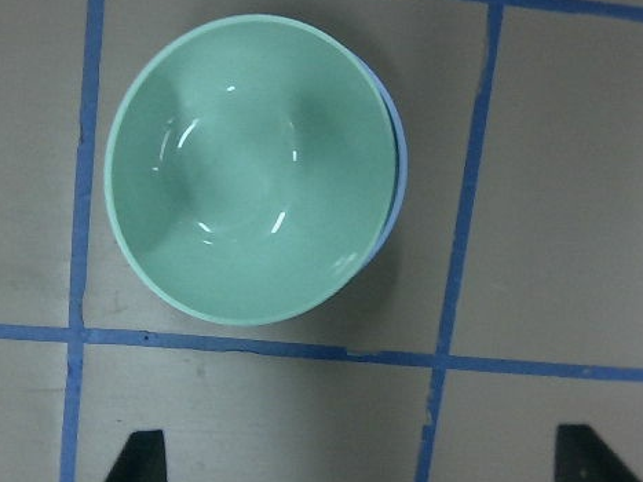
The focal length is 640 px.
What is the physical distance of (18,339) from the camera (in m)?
0.41

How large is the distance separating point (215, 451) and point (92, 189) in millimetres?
193

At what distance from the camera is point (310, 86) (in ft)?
1.19

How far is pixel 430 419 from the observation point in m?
0.45

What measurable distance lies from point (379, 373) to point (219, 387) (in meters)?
0.11

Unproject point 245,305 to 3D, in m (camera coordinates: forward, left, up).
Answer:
(0.347, 0.041, -0.034)

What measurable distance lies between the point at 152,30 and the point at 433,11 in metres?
0.17

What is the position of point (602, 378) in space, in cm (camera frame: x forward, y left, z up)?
(45.5, -19.5, -9.5)

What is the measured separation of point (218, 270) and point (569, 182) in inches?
9.11

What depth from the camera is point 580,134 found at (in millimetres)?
409

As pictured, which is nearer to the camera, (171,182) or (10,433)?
(171,182)

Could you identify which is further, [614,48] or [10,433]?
[10,433]

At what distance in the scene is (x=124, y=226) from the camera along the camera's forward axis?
33.2 centimetres

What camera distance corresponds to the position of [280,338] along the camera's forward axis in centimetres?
42.8

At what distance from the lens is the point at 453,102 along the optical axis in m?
0.40

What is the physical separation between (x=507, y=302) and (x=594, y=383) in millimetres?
90

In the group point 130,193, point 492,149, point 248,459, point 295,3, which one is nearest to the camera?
point 130,193

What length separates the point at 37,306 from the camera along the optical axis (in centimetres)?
40.8

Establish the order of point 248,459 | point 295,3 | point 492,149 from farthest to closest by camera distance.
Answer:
1. point 248,459
2. point 492,149
3. point 295,3

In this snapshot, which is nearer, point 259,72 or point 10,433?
point 259,72

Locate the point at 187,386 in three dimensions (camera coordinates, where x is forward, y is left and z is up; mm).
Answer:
(430, 88, -96)

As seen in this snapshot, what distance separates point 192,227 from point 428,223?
0.15m

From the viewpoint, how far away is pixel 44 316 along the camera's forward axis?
0.41m
